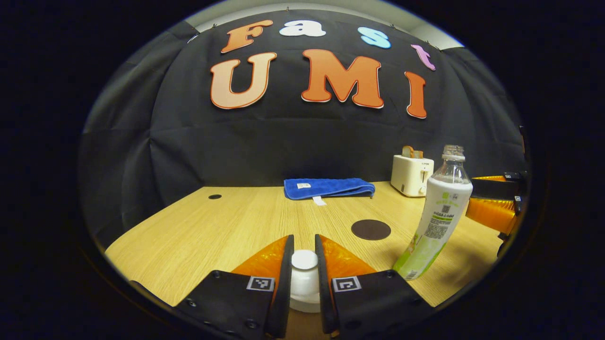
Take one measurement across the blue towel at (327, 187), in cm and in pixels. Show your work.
Real size ≈ 34.9 cm
Opposite edges: (284, 189), (374, 185)
Size in pixels = √((374 - 284)² + (189 - 185)²) = 90 px
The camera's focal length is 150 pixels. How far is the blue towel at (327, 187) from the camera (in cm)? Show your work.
Distance from the camera = focal length · real size / size in pixels = 150 · 34.9 / 90 = 58.2 cm
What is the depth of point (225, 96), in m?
0.49
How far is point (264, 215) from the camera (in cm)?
41.3
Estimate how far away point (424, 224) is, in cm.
12.5
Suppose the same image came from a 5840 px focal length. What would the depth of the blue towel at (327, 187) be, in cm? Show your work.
Distance from the camera = focal length · real size / size in pixels = 5840 · 34.9 / 90 = 2264.6 cm
